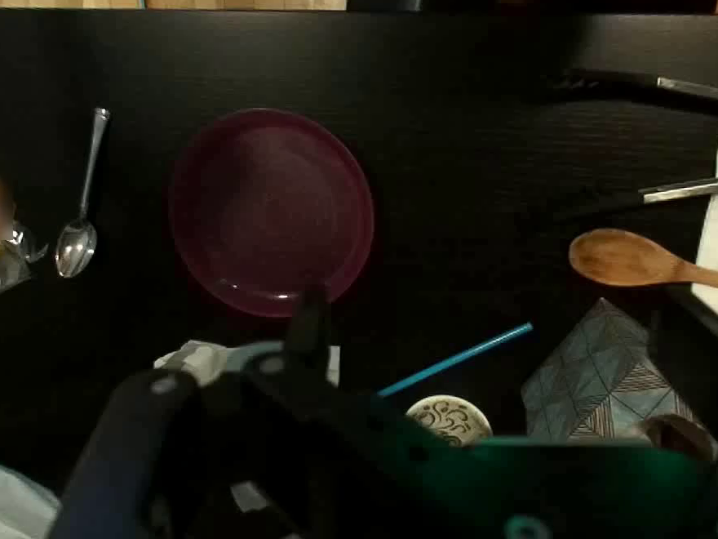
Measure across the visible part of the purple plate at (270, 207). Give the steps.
Physical span ≈ 18.6 cm
Opposite edges: (176, 244), (365, 177)
Apparent span = sqrt((365 - 176)^2 + (244 - 177)^2) = 201 px
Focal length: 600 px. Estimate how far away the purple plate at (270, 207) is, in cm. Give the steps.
Depth = focal length * physical span / apparent span = 600 * 18.6 / 201 = 55.5 cm
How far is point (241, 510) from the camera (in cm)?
63.4
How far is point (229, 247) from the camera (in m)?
0.556
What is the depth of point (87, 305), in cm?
60.4
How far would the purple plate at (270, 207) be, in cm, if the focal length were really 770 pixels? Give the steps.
Depth = focal length * physical span / apparent span = 770 * 18.6 / 201 = 71.3 cm
